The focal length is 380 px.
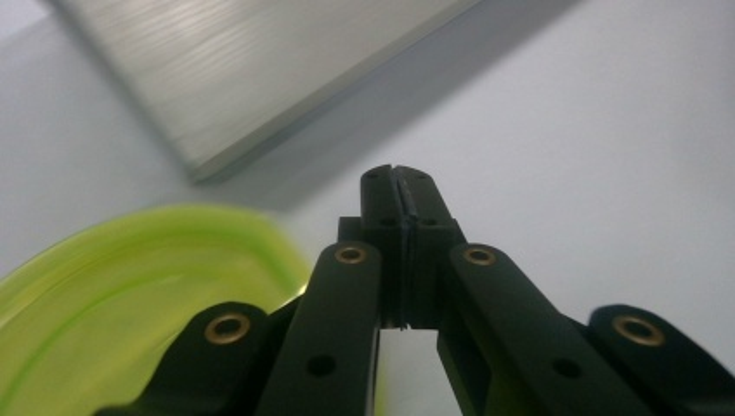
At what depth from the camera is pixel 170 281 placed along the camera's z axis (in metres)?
0.157

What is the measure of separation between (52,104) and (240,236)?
0.125 metres

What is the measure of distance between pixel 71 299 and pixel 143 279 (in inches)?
0.95

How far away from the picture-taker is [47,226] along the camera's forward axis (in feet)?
0.541

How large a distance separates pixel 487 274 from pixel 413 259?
0.019 metres

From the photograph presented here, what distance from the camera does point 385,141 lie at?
0.616 ft

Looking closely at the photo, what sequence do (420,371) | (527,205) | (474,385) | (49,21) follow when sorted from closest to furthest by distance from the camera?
(474,385) → (420,371) → (527,205) → (49,21)

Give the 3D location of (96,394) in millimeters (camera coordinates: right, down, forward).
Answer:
(-92, 63, 127)

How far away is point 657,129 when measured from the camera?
0.198 metres

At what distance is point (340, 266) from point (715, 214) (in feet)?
0.655

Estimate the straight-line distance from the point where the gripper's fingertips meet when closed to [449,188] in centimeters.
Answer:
7.4

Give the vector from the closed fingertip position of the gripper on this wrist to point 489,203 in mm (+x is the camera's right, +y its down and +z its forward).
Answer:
(47, -4, 64)

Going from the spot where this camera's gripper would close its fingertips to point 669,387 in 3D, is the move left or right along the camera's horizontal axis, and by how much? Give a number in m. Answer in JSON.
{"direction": "right", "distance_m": 0.031}

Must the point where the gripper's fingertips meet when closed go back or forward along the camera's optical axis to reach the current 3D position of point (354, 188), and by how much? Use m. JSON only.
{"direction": "forward", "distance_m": 0.065}

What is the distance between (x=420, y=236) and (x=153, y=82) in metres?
0.166

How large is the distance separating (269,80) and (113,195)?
9.0cm

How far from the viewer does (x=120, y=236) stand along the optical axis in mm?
158

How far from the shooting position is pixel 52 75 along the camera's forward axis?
195mm

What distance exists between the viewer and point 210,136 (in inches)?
6.71

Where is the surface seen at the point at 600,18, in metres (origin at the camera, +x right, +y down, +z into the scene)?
(0.144, -0.118, 0.231)

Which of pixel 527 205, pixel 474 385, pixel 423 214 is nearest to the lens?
pixel 474 385

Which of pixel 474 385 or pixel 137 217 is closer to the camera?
pixel 474 385

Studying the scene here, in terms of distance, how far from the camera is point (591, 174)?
18.5 centimetres

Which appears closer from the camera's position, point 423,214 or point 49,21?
point 423,214

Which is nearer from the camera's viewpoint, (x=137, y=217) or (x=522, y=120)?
(x=137, y=217)

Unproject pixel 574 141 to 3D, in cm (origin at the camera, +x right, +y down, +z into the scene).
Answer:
(10.6, -3.5, 19.3)

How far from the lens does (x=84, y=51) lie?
201 millimetres
